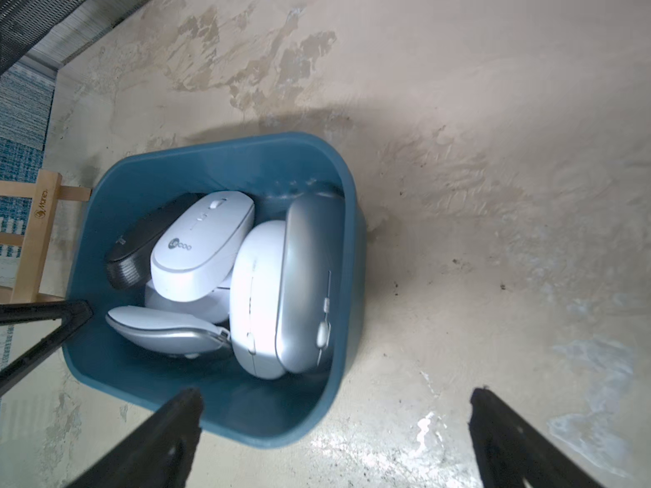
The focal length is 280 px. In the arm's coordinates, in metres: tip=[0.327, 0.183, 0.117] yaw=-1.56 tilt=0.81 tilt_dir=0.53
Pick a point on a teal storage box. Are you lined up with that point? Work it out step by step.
Teal storage box: pixel (244, 167)
Going straight down, the gripper lands at: (409, 363)
Offset right in the picture ≈ -0.104 m
Offset up in the picture ≈ 0.128 m
Picture right, in the arm's axes = (cos(yaw), sin(yaw)) = (cos(-1.56), sin(-1.56)) = (0.011, -1.000)
Picture up, in the arm's axes = (-sin(yaw), cos(yaw)) = (1.000, 0.011)
Move = offset right · picture right + offset up · picture up = -0.104 · (0.011, -1.000) + 0.128 · (1.000, 0.011) = (0.127, 0.105) m
Target = tip + move = (0.327, 0.183) + (0.127, 0.105) = (0.454, 0.288) m
Length of the move = √(0.127² + 0.105²) = 0.165 m
Lined up (within 0.02 m)? 0.165 ≥ 0.02, so no
